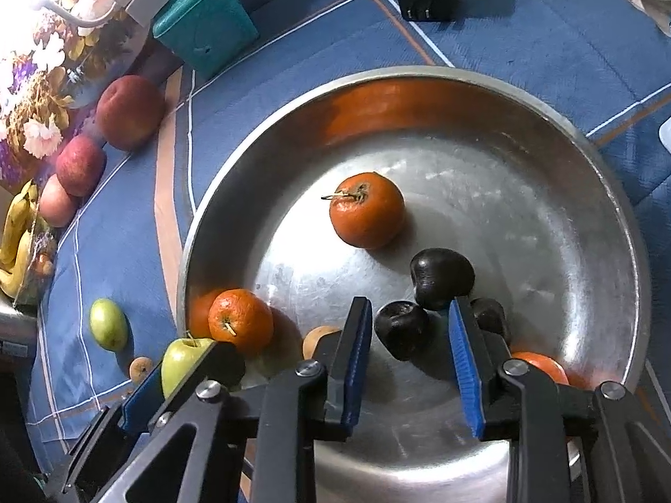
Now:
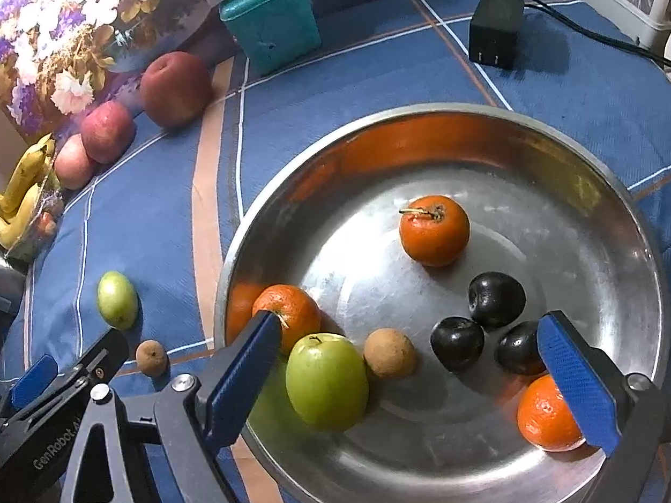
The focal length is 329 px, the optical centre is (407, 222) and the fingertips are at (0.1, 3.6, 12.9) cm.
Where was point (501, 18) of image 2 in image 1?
out of view
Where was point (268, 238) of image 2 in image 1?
[215, 243]
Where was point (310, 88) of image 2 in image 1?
[248, 82]
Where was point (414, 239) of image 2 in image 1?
[340, 224]
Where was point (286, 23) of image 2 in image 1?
[219, 23]
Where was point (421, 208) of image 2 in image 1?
[342, 191]
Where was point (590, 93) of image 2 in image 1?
[542, 32]
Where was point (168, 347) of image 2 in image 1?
[156, 361]
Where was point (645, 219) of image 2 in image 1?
[612, 165]
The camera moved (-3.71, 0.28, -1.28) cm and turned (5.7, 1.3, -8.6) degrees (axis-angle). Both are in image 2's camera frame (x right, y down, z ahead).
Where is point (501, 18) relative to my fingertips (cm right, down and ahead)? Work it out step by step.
Match in image 1: out of view, so can't triangulate
Depth by eye ≈ 21.1 cm
Right of the camera ≈ 7.3 cm
Down from the camera ≈ -15.8 cm
Offset = (right, down, depth) - fingertips = (7.3, -15.8, 21.1) - (0.1, 3.6, 12.9) = (7.2, -19.4, 8.2) cm
Would closing now pinch that exact spot? no
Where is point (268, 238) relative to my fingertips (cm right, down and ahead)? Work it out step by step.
Match in image 1: (215, 243)
Lens distortion: too large to triangulate
Depth by eye ≈ 17.6 cm
Right of the camera ≈ -7.9 cm
Down from the camera ≈ 0.9 cm
Offset = (right, down, depth) - fingertips = (-7.9, 0.9, 17.6) - (0.1, 3.6, 12.9) = (-8.0, -2.7, 4.7) cm
Would closing now pinch that exact spot? no
